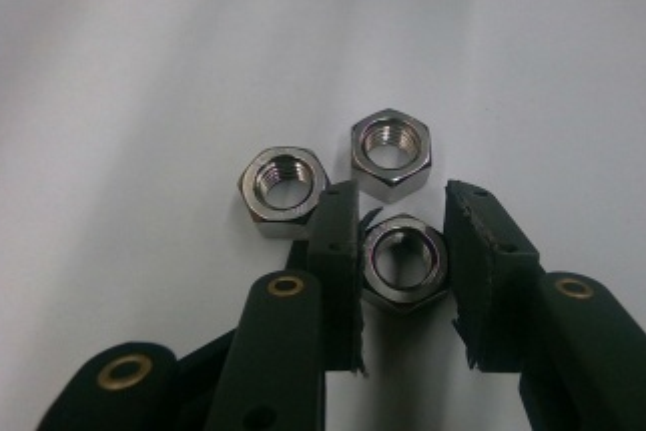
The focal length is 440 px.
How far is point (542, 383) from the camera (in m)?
0.066
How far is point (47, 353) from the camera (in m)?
0.102
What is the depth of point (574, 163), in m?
0.127
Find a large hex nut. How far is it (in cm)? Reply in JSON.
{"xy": [390, 127], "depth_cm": 11.7}
